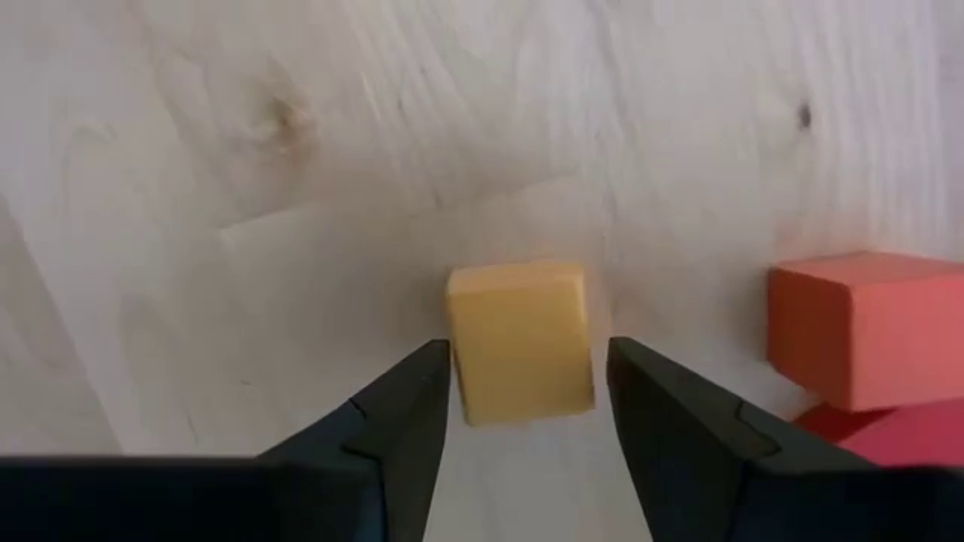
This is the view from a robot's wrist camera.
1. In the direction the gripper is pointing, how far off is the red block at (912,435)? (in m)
Roughly 0.007m ahead of the tips.
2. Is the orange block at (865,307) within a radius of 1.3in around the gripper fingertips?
no
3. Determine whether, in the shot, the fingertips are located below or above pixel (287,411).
The fingertips appear above pixel (287,411) in the shot.
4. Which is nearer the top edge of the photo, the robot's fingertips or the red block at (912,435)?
The robot's fingertips are nearer the top of the photo than the red block at (912,435).
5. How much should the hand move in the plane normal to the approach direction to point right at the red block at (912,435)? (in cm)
It's 9.9cm to the right and 2.7cm down in the gripper's frame.
